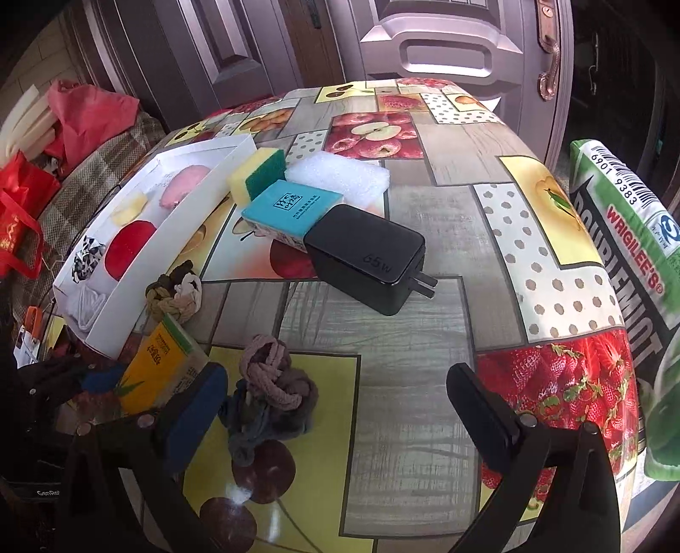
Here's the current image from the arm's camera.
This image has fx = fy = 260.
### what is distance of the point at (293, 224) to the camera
0.178 m

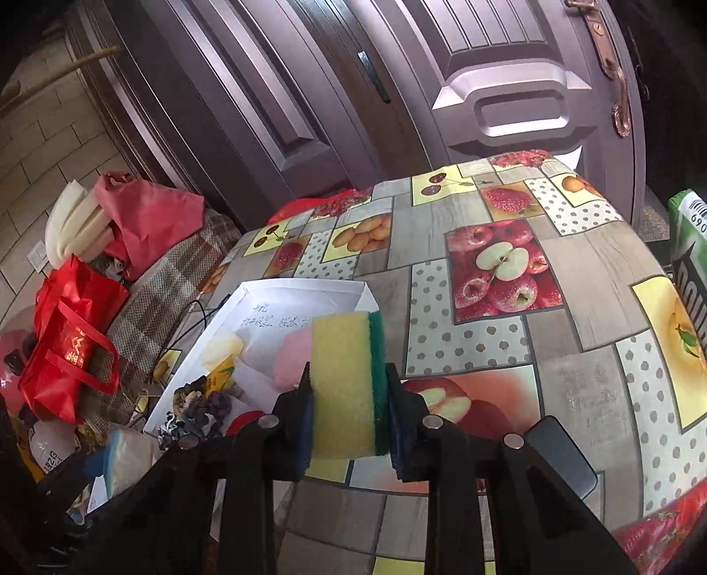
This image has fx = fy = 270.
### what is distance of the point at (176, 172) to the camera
0.716 m

